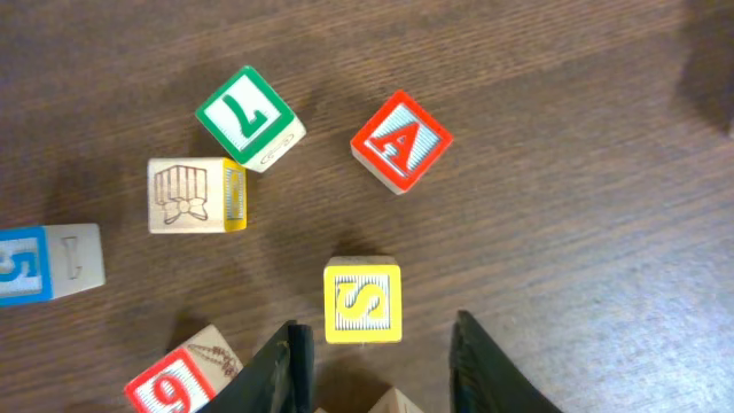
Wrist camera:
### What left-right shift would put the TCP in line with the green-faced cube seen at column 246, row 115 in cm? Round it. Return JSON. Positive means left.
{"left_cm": 5}

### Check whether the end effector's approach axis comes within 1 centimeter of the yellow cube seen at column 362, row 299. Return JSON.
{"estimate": false}

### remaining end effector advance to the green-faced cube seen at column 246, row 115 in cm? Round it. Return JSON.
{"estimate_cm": 8}

